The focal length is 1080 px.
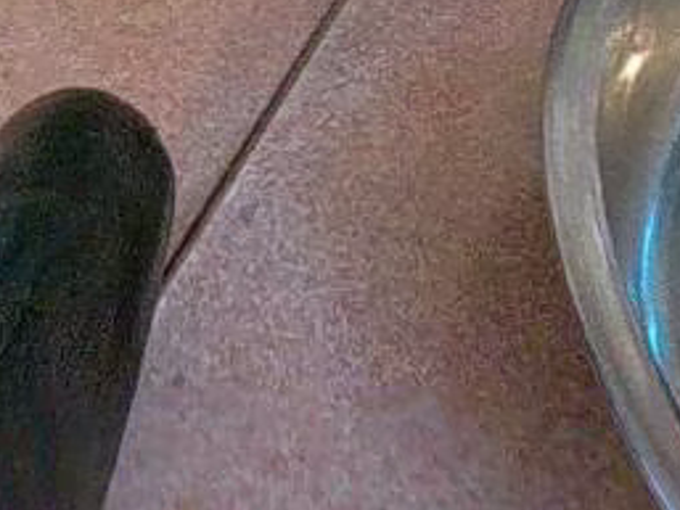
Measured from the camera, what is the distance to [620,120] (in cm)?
13.4

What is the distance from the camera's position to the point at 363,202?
142 mm

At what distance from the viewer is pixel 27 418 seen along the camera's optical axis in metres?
0.069

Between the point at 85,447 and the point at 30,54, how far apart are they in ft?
0.286

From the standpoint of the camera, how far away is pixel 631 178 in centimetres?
13.3

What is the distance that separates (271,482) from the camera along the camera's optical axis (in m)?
0.119

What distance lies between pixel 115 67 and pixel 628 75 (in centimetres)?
7.1

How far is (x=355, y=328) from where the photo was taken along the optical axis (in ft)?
0.428

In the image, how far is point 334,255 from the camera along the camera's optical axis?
136 mm

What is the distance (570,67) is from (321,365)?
4.5cm

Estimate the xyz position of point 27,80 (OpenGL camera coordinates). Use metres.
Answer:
(-0.042, 0.024, -0.148)

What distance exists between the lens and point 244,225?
0.452ft

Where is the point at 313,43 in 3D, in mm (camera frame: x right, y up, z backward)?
(-4, 32, -159)

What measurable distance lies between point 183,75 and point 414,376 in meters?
0.056

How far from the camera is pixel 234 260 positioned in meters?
0.135

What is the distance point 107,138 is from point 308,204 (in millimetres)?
52

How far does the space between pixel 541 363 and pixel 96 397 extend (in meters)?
0.065

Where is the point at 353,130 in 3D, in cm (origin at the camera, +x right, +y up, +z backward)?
(0.2, 1.8, -14.9)
